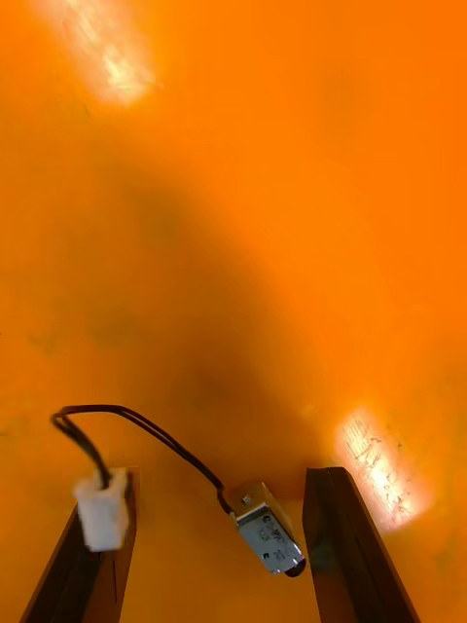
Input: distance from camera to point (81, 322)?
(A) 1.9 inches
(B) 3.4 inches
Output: (B)
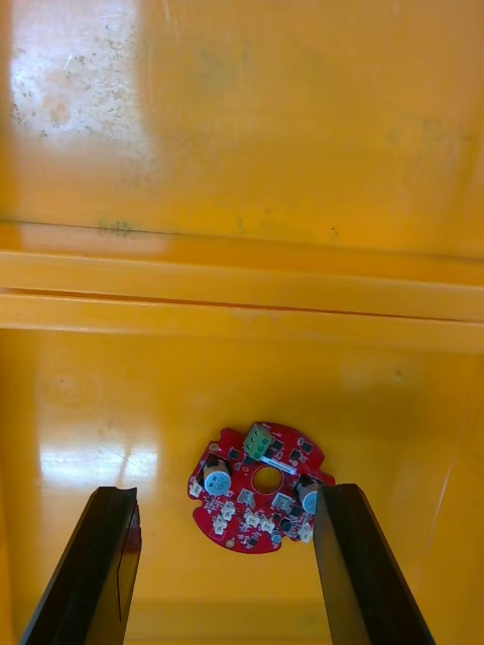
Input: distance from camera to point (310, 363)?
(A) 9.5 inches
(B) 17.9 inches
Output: (A)
